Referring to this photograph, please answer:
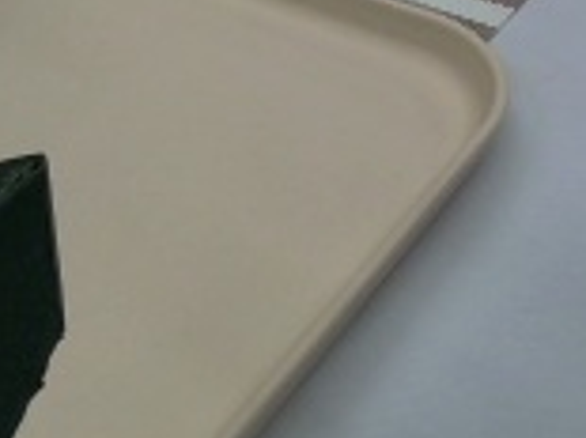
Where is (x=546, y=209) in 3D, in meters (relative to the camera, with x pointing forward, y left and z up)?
(0.188, -0.059, 0.002)

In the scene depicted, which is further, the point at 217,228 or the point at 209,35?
the point at 209,35

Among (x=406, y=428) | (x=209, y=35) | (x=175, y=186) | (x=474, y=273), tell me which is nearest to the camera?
(x=406, y=428)

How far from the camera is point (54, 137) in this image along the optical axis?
0.214 meters

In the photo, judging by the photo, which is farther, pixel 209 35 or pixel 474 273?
pixel 209 35

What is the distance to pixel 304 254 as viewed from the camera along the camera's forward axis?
0.183 meters

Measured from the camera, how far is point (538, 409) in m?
0.156

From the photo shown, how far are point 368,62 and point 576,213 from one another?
7.3 centimetres

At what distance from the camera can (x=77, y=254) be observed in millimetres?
188

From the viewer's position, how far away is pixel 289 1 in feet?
0.801

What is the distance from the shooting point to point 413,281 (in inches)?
6.99

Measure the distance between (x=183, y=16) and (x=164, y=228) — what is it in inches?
3.33

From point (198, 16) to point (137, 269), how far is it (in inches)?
3.77

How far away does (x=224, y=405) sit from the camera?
0.527ft

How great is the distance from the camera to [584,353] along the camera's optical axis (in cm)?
16.3

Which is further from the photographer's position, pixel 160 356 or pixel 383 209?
pixel 383 209

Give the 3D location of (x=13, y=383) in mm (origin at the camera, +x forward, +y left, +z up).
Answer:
(87, 28, -16)

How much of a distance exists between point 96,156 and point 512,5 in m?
0.130

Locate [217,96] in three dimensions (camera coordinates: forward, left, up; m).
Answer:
(0.221, 0.020, 0.033)

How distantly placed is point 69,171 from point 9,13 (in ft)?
0.261

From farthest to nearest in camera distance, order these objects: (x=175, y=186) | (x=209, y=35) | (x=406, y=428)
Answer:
(x=209, y=35) > (x=175, y=186) > (x=406, y=428)

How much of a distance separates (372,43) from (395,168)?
0.049m

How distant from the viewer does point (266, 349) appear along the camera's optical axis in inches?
6.62
